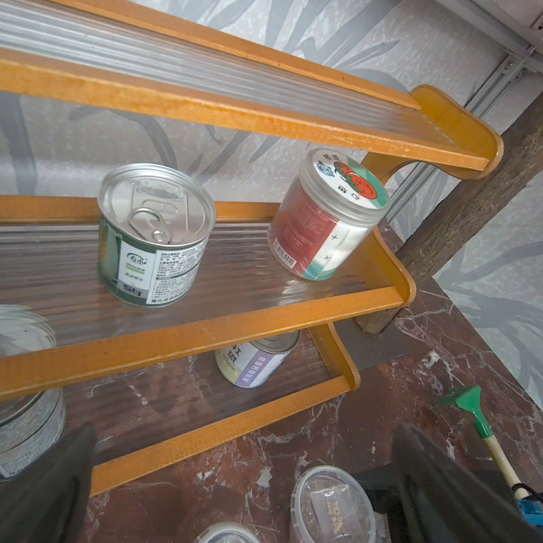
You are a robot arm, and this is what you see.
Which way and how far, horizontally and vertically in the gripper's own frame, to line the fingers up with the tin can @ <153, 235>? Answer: Go 52 millimetres to the left and 23 millimetres up.
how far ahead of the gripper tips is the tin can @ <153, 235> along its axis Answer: About 109 millimetres, forward only.
